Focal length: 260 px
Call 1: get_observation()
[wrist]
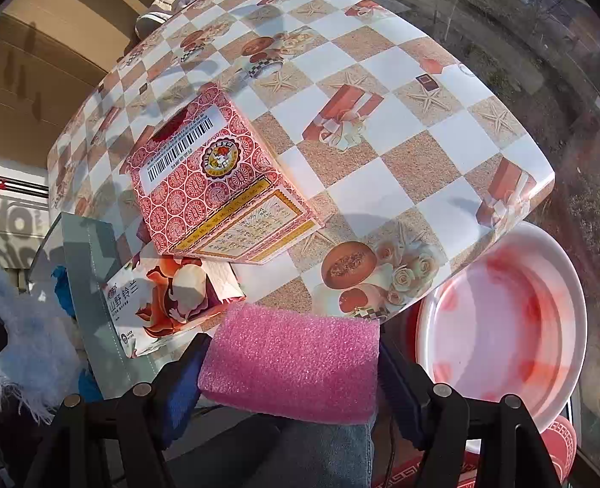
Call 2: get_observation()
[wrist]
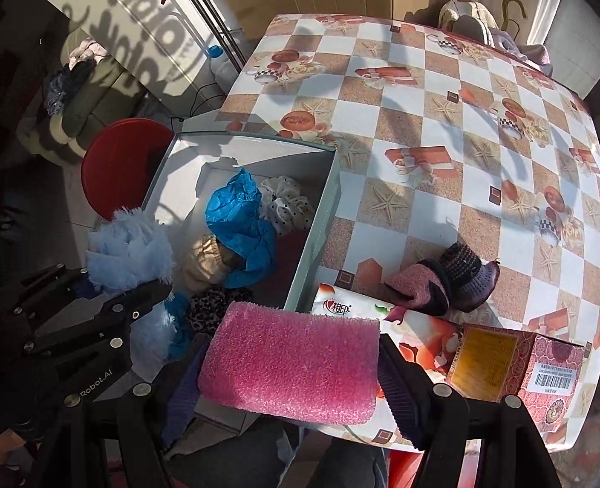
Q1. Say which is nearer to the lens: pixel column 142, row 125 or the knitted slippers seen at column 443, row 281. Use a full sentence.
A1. Looking at pixel column 142, row 125 and the knitted slippers seen at column 443, row 281, what sits nearer the lens is the knitted slippers seen at column 443, row 281.

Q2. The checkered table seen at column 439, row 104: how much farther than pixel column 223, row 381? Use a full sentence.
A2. Taking pixel column 223, row 381 as the reference, the checkered table seen at column 439, row 104 is farther away by 24.3 cm.

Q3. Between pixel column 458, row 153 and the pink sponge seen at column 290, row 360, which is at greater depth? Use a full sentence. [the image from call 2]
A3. Of pixel column 458, row 153 and the pink sponge seen at column 290, row 360, the one sitting further away is pixel column 458, row 153.

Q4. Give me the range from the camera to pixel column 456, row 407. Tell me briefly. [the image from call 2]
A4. Pixel column 456, row 407 sits 5.8 cm from the camera.

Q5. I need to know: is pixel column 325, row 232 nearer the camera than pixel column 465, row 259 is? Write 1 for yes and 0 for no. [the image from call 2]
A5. 0

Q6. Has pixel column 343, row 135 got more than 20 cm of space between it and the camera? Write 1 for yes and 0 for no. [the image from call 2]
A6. 1

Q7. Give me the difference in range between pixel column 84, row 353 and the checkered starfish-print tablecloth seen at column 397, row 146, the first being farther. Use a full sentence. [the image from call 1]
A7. Depth-wise, pixel column 84, row 353 exceeds the checkered starfish-print tablecloth seen at column 397, row 146 by 3.8 cm.

